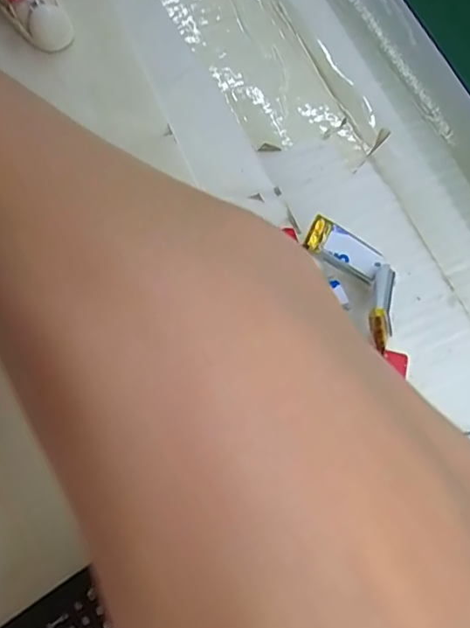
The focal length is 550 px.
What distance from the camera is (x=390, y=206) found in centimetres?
22.5

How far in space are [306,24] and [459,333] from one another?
0.515 ft

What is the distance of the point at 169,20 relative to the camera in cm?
24.3

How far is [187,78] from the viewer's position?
0.784 feet

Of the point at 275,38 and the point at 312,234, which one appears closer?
the point at 312,234

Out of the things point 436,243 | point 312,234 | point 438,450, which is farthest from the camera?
point 436,243

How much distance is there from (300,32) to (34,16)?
0.120 m

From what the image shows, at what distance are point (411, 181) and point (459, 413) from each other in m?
0.094

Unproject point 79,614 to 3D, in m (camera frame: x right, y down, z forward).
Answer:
(-0.047, 0.089, 0.171)

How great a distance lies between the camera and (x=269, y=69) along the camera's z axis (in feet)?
0.792

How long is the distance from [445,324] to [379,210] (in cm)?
5.2

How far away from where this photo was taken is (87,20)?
246 millimetres

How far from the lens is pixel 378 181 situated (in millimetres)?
229

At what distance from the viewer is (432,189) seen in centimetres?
22.5

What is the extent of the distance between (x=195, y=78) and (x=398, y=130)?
0.092 metres

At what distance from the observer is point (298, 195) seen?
22.7 cm

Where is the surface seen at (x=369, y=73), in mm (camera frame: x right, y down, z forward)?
(60, -108, 242)

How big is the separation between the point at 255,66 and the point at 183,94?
3.5 centimetres

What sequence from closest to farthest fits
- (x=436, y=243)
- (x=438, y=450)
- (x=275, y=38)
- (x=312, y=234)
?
1. (x=438, y=450)
2. (x=312, y=234)
3. (x=436, y=243)
4. (x=275, y=38)

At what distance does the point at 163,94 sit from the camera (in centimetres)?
24.0

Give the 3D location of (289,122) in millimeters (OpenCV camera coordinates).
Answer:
(24, -83, 234)

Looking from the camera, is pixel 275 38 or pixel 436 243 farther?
pixel 275 38

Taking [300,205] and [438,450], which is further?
[300,205]
